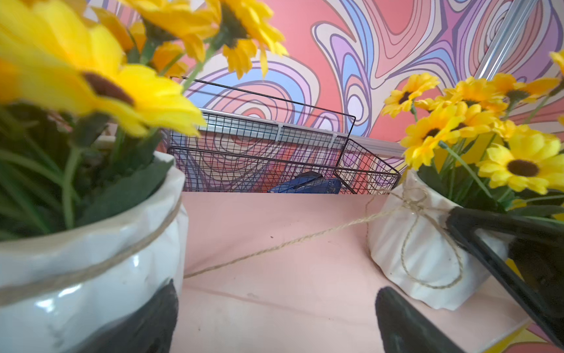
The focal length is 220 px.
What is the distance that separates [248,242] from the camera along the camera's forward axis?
0.633 feet

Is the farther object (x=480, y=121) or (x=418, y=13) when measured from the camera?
(x=418, y=13)

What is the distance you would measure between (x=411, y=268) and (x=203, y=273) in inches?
6.38

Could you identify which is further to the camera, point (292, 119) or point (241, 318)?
point (292, 119)

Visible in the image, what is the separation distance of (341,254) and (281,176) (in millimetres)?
324

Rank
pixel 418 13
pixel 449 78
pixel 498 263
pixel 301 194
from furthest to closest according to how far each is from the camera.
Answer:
pixel 449 78 → pixel 418 13 → pixel 301 194 → pixel 498 263

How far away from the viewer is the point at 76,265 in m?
0.06

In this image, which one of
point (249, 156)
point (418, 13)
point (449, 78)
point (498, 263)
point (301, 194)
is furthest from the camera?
point (449, 78)

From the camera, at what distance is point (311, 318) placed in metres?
0.15

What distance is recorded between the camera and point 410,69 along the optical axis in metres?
0.54

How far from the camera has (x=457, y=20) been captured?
531mm

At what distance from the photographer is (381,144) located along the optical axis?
1.872 feet

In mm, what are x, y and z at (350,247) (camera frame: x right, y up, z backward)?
(69, -67, -225)

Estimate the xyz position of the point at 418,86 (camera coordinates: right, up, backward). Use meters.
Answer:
(0.096, 0.060, -0.157)

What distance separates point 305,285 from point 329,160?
401 mm

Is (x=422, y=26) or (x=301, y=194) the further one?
(x=422, y=26)

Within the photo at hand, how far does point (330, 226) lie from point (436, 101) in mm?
148

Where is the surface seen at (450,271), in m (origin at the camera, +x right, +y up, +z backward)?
(0.126, -0.067, -0.169)

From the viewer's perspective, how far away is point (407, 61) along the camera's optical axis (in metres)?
0.53

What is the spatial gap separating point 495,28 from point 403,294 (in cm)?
75.0

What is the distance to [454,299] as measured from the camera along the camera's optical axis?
0.18 metres

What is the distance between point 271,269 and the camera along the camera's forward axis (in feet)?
0.57

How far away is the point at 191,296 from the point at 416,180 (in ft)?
0.61
